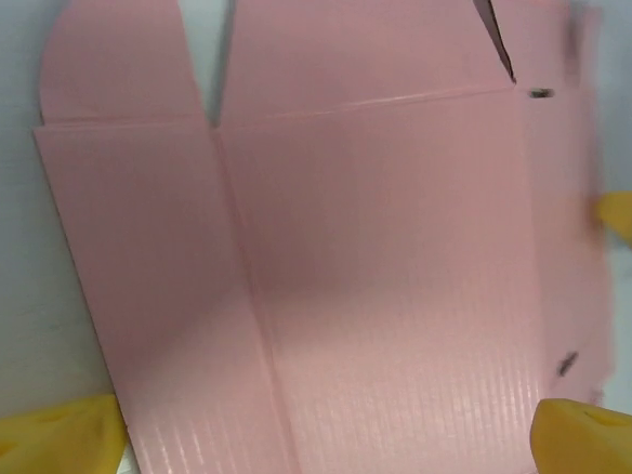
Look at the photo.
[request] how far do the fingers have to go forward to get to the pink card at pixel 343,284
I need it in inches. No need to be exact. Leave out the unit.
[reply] 2
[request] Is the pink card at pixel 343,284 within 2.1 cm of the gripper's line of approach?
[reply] Yes
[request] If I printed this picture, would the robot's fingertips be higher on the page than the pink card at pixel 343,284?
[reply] No
